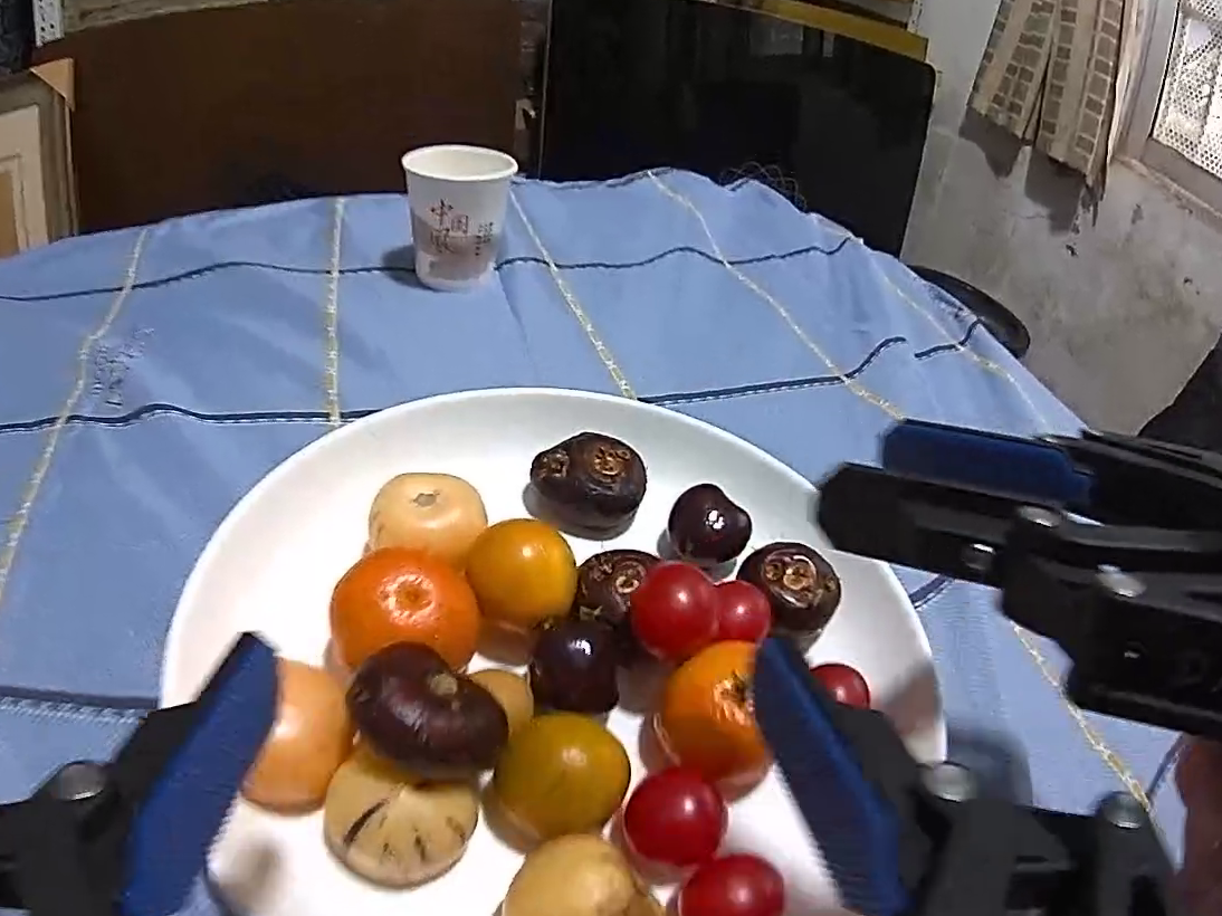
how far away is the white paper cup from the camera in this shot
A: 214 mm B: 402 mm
B
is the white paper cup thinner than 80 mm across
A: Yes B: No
A
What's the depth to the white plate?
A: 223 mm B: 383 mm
A
